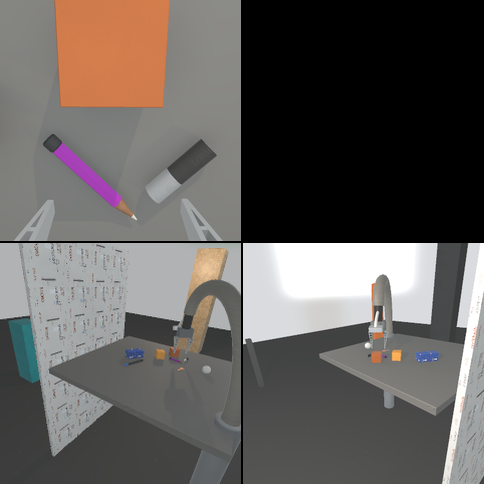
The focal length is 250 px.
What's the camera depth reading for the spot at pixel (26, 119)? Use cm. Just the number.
15.9
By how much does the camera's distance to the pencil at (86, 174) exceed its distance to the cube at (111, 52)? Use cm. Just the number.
5.7
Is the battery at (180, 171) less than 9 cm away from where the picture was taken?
No.
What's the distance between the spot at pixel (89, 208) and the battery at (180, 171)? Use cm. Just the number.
7.2
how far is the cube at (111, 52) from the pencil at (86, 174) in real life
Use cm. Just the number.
8.8
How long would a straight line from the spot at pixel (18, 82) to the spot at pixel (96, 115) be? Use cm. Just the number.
5.3
